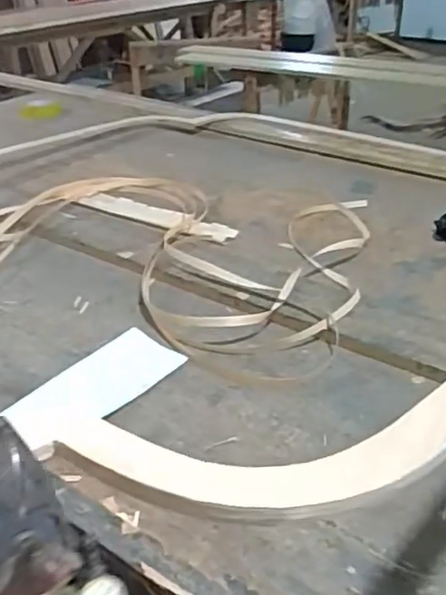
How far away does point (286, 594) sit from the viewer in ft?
1.721

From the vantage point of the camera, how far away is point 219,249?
108.9cm

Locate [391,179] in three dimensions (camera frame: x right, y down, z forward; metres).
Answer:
(0.387, -0.274, 1.458)

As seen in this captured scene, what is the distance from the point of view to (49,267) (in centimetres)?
105.2

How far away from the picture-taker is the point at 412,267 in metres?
1.033

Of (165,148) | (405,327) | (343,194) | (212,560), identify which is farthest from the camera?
(165,148)

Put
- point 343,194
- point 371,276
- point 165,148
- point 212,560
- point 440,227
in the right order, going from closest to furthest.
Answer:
point 212,560, point 371,276, point 440,227, point 343,194, point 165,148

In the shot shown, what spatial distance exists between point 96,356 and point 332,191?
69.1 centimetres

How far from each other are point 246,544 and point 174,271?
0.504m

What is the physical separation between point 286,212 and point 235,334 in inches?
17.34

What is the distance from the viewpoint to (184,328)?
856 mm

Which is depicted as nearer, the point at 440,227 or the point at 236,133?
the point at 440,227

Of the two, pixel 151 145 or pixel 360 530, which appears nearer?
pixel 360 530

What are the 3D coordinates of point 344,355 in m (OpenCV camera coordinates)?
(0.154, 0.072, 0.806)

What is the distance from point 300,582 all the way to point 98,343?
418 millimetres

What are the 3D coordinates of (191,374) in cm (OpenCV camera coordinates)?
(-4.0, 9.6, 79.9)

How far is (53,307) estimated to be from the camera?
3.105ft

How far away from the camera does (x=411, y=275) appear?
1.015m

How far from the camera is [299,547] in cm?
56.5

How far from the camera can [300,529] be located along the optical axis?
0.580 metres

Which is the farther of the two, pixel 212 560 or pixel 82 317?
pixel 82 317

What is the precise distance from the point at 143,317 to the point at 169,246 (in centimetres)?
17.7

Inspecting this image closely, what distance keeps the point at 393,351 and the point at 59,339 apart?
1.447 feet
